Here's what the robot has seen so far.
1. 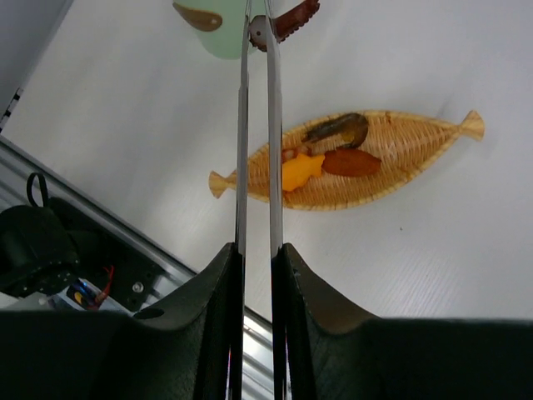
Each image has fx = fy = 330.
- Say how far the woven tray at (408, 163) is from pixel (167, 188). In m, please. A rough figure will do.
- ~0.30 m.
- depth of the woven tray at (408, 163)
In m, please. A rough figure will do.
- ~0.36 m.
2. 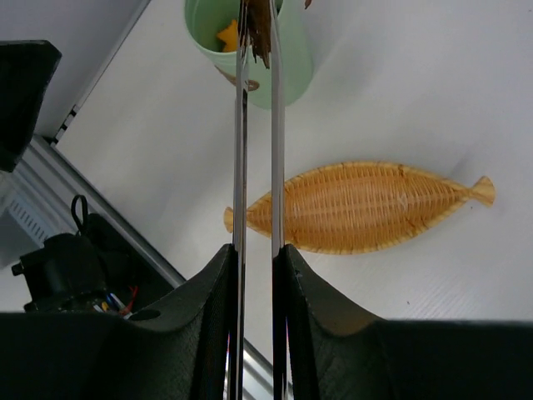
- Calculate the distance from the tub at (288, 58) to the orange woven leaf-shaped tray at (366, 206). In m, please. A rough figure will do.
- ~0.19 m.
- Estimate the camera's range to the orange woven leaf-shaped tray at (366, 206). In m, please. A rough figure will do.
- ~0.39 m.
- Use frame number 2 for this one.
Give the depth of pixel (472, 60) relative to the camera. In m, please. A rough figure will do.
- ~0.38 m.
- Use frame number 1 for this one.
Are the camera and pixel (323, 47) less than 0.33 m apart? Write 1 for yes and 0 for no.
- 0
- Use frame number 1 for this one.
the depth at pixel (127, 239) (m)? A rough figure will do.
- ~0.44 m.
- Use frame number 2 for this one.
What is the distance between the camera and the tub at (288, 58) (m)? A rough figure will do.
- ~0.35 m.
